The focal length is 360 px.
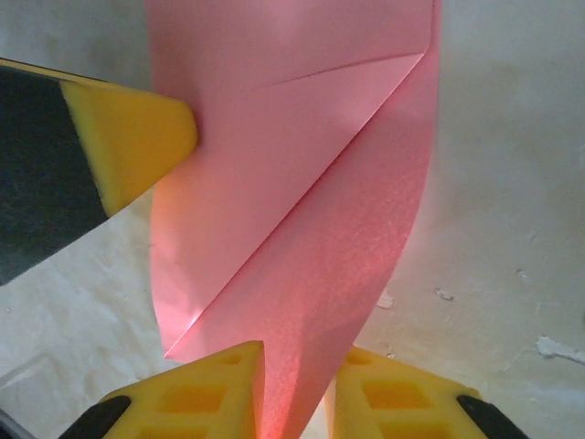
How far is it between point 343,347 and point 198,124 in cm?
8.5

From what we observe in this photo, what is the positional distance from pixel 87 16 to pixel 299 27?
108 millimetres

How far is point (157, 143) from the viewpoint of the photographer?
0.11 metres

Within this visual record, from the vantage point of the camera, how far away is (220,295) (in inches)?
4.96

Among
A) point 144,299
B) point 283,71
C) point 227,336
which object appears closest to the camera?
point 283,71

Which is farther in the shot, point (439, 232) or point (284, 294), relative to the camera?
point (284, 294)

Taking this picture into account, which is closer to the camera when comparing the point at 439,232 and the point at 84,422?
the point at 84,422

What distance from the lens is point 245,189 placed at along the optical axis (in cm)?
11.4

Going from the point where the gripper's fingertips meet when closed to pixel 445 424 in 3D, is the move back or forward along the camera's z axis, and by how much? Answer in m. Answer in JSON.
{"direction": "back", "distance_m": 0.037}

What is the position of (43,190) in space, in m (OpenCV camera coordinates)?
(-0.062, -0.008, 0.089)

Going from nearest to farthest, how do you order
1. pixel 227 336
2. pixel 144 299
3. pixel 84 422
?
1. pixel 84 422
2. pixel 227 336
3. pixel 144 299

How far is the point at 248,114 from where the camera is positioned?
0.11 m

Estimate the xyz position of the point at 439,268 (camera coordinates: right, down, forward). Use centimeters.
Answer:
(3.5, 1.1, 8.6)

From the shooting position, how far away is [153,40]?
0.425ft

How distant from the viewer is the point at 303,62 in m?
0.10

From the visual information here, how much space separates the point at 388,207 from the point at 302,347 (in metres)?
0.05

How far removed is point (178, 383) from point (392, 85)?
0.264 feet

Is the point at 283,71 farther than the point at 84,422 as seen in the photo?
Yes

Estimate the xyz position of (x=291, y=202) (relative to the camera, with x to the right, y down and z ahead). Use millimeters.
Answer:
(0, -6, 105)

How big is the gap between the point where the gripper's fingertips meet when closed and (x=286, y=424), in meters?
0.03

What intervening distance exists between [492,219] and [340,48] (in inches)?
2.20

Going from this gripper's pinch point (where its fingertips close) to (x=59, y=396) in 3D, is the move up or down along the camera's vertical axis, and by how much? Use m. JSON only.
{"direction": "down", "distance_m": 0.070}

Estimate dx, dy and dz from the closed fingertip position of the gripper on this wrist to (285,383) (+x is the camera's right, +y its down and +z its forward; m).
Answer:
(-0.003, 0.013, 0.014)

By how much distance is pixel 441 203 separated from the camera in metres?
0.08

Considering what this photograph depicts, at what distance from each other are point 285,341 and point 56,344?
0.17 metres

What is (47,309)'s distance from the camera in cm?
21.0

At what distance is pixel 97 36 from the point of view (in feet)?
0.48
